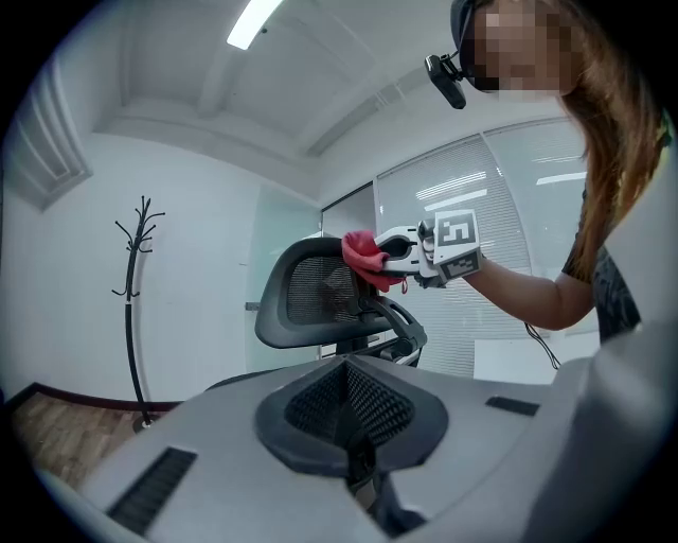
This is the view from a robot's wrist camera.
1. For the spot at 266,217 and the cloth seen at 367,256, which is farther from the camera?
The spot at 266,217.
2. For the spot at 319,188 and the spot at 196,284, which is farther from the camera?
The spot at 319,188.
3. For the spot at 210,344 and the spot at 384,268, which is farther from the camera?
The spot at 210,344.
